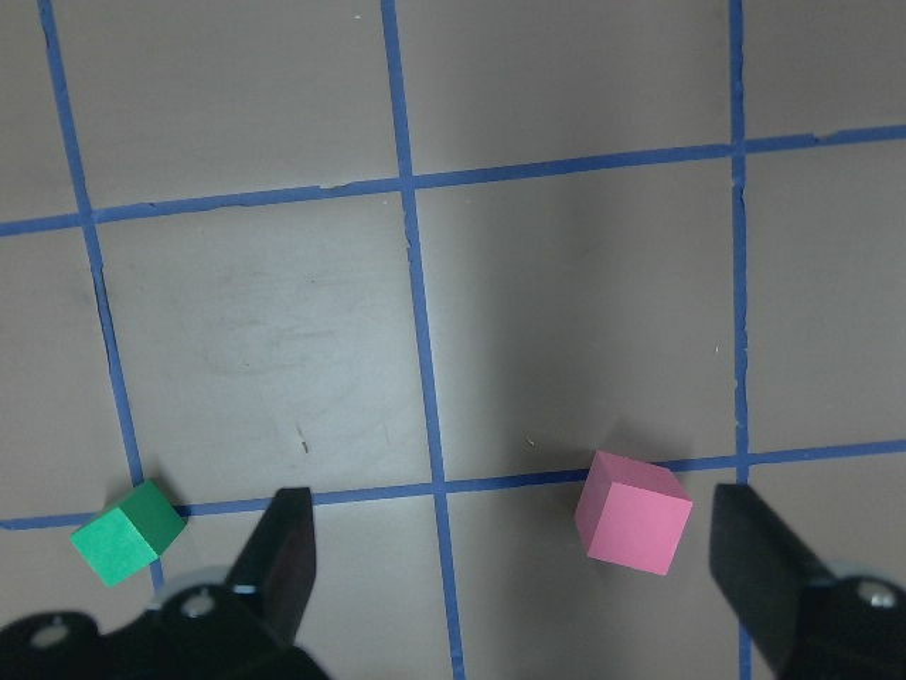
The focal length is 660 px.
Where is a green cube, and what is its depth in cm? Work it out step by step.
Location: (130, 534)
Edges: (109, 507), (150, 561)
Span in the image = sqrt((150 - 109)^2 + (561 - 507)^2) = 68 px
True span ≈ 4.9 cm
Depth = focal length * true span / span in the image = 660 * 4.9 / 68 = 47.6 cm
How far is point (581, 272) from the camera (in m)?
0.484
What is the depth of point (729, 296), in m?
0.487
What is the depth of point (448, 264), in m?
0.484
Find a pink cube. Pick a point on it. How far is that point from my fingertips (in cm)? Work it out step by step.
Where the fingertips would meet: at (511, 498), depth ≈ 15.9 cm
Pink cube: at (633, 509), depth ≈ 45.6 cm
Forward = object depth - fingertip depth = 45.6 - 15.9 = 29.7 cm
Right of the fingertips ≈ 10.5 cm
Down from the fingertips ≈ 7.9 cm
Straight-line distance = sqrt(forward^2 + right^2 + down^2) = sqrt(29.7^2 + 10.5^2 + 7.9^2) = 32.5 cm
